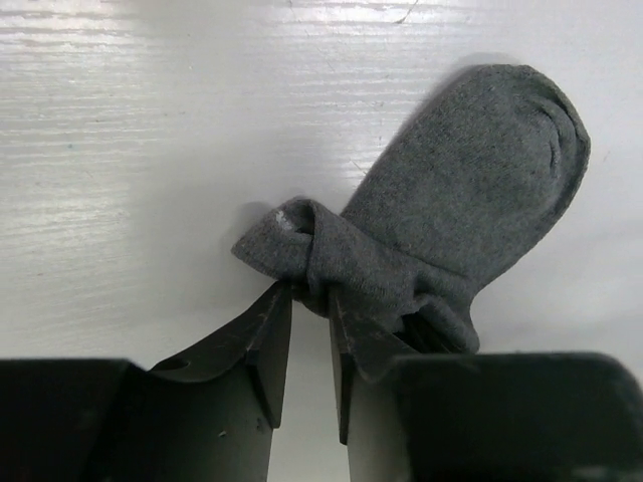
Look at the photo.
> How much space is there between your fingertips and the grey sock?
About 79 millimetres
